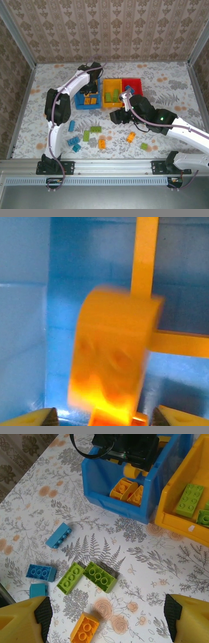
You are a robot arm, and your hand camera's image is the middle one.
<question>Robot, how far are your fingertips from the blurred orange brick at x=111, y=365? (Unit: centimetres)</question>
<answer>Estimated at 2.2cm.</answer>
